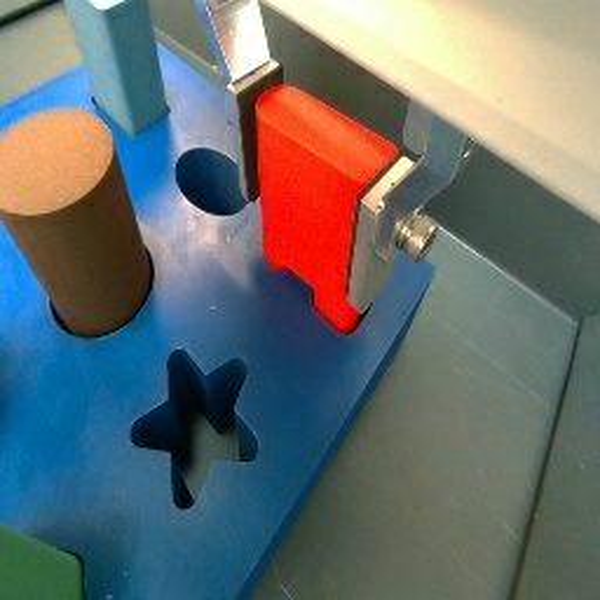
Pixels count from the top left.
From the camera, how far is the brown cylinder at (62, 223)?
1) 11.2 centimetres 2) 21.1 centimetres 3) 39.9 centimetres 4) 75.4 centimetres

1)

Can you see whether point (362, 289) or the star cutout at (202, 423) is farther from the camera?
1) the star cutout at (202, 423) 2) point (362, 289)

1)

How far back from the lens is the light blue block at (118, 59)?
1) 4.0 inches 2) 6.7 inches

2)

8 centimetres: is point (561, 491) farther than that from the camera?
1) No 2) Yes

2)

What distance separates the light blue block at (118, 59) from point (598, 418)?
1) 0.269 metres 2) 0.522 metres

1)

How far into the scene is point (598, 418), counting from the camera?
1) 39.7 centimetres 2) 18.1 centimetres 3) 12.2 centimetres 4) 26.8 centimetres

2)

